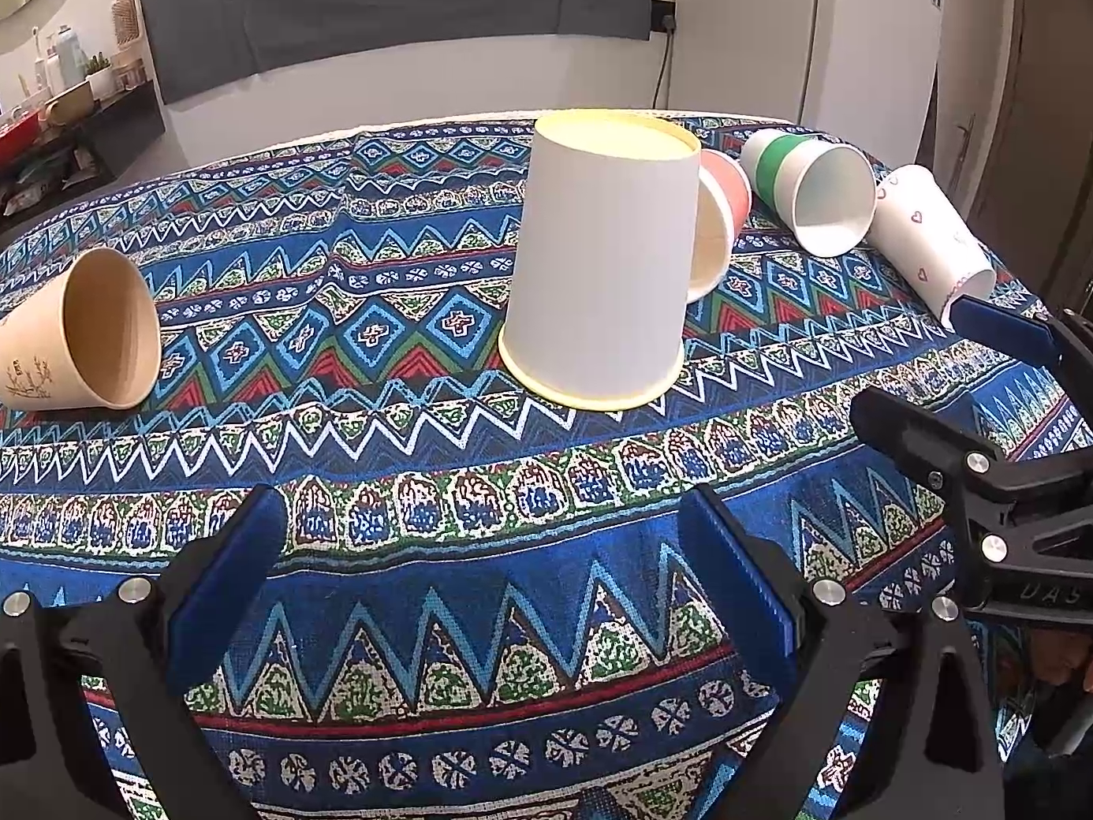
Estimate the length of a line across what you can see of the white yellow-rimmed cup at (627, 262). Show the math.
Actual size ≈ 5.9 cm
Edges: (517, 249), (689, 270)
Size in pixels = √((689 - 517)² + (270 - 249)²) = 173 px
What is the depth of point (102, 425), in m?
0.172
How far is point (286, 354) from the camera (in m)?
0.203
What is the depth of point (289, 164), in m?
0.382
